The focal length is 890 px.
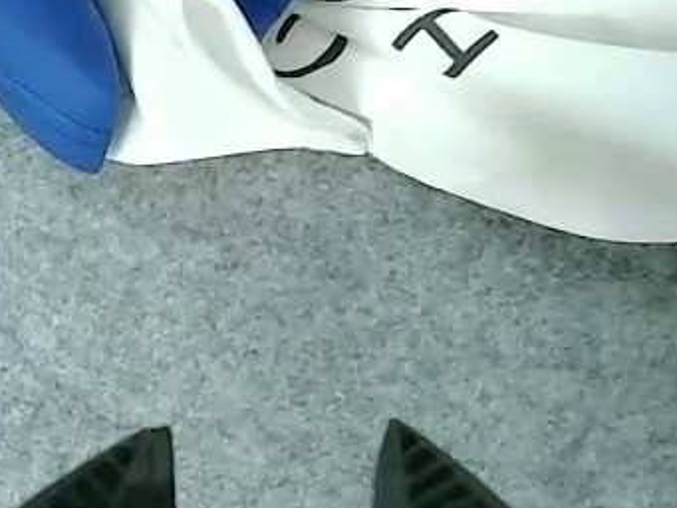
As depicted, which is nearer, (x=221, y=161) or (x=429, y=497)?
(x=429, y=497)

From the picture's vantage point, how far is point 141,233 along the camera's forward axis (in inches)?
9.84

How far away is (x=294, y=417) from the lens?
25.4 centimetres

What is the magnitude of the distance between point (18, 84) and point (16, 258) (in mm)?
55

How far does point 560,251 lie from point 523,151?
3.9cm

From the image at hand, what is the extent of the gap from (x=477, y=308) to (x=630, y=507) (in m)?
0.068

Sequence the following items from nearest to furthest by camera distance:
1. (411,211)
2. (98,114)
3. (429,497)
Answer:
(429,497) < (98,114) < (411,211)

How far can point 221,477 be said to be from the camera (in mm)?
258

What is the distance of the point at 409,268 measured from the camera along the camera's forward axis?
247 mm

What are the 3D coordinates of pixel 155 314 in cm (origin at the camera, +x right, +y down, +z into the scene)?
(-5.2, 1.7, 25.3)

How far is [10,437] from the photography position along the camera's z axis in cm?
26.0

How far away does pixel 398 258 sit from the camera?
9.72 inches

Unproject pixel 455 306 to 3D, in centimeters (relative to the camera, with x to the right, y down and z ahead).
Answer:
(3.1, 1.4, 24.8)

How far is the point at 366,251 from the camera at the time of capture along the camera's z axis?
247 mm

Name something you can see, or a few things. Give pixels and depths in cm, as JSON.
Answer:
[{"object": "white shirt", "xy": [588, 102], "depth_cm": 20.3}, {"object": "blue shirt", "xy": [54, 2], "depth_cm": 18.0}]

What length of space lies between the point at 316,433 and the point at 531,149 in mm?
98

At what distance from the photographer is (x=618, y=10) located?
0.205 meters

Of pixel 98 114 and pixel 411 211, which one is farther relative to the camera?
pixel 411 211
